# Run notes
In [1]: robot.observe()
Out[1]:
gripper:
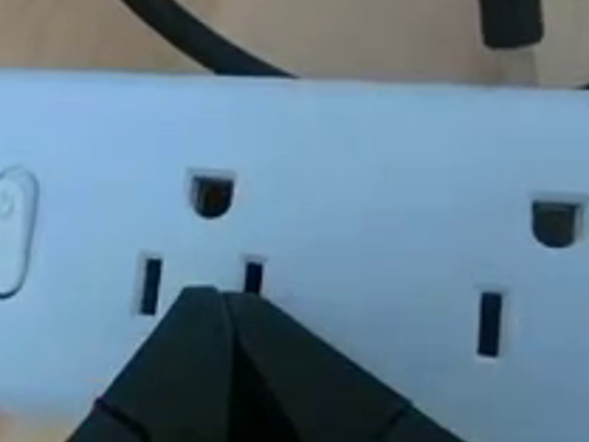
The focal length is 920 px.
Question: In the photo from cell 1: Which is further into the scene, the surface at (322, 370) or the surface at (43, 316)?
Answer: The surface at (43, 316)

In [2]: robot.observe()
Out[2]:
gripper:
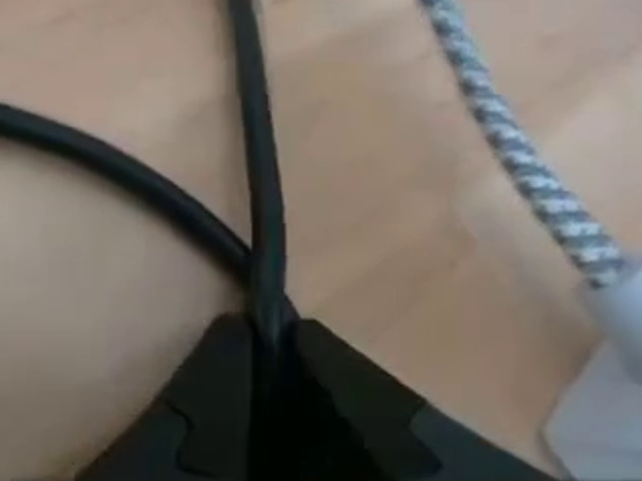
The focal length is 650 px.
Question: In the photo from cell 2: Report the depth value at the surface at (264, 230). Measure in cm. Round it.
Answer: About 11 centimeters

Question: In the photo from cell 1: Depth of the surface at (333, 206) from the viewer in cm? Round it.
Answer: About 10 centimeters

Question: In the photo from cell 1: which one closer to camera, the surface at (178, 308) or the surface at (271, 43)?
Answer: The surface at (178, 308)

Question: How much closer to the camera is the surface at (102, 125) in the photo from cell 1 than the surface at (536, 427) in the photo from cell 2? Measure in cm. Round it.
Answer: 2 centimeters

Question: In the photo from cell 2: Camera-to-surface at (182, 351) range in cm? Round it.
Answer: About 10 centimeters

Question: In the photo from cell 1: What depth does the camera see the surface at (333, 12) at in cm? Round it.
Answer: About 12 centimeters

